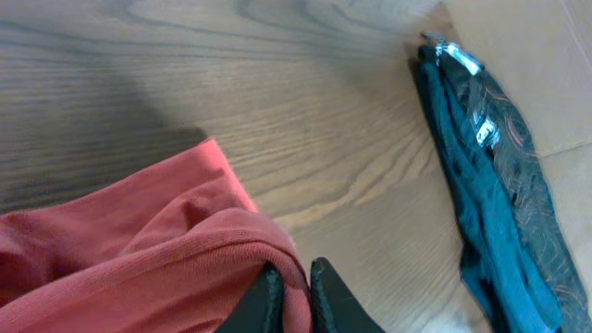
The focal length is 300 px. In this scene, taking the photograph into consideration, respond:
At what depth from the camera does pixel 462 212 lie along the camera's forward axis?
0.448 m

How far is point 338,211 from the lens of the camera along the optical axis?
0.337 meters

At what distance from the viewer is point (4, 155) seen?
0.198 meters

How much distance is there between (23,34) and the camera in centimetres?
22.5

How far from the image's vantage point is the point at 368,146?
1.305 feet

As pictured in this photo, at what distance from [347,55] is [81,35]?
316mm

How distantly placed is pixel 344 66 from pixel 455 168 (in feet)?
0.764

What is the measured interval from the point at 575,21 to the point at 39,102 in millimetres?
786

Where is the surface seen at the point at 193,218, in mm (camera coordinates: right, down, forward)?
(-78, 39, 225)

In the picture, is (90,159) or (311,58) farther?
(311,58)

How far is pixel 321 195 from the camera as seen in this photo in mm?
331

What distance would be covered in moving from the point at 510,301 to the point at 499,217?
0.393 ft

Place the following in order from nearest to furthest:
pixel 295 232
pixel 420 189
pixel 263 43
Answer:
1. pixel 295 232
2. pixel 263 43
3. pixel 420 189

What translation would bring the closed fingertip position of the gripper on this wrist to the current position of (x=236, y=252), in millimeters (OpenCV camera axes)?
(-19, -6, 3)

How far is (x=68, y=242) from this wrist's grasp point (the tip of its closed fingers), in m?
0.170

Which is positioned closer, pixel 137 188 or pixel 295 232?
pixel 137 188

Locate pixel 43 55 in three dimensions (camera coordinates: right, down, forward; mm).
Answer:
(-195, -86, 228)

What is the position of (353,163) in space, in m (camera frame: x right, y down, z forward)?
(0.069, -0.005, 0.373)

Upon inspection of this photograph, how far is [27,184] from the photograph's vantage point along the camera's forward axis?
7.88 inches

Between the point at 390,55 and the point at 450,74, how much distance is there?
0.335ft

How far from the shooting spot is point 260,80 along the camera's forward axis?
0.333 metres

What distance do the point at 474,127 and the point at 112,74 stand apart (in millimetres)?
504

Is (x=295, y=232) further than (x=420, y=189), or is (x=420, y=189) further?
(x=420, y=189)

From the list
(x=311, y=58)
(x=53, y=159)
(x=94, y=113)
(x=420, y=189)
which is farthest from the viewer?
(x=420, y=189)

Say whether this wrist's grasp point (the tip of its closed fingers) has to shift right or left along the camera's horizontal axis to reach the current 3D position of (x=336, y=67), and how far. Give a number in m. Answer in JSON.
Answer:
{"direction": "right", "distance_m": 0.053}

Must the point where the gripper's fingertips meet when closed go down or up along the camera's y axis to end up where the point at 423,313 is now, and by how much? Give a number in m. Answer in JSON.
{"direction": "down", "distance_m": 0.143}

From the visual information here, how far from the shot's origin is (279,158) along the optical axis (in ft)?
1.037
